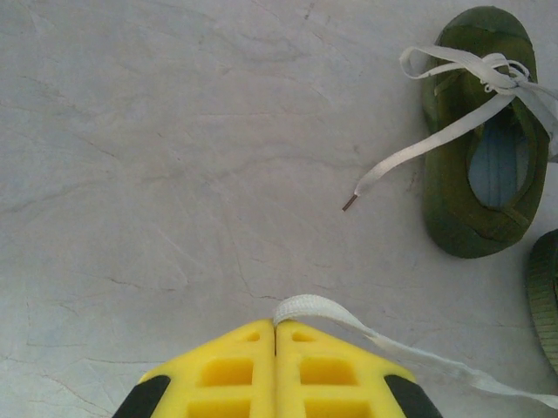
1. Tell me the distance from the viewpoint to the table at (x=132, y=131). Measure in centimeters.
Approx. 28.7 centimeters.
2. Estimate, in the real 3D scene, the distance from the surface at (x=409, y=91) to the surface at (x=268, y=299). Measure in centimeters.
Approx. 24.4 centimeters.
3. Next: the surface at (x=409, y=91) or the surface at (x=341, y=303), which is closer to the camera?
The surface at (x=341, y=303).
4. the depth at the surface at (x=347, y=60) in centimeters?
Approx. 34.0 centimeters.
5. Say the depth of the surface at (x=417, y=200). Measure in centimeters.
Approx. 29.9 centimeters.
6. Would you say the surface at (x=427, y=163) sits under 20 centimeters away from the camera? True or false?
False.
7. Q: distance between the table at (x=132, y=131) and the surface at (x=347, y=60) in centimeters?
Approx. 21.7 centimeters.
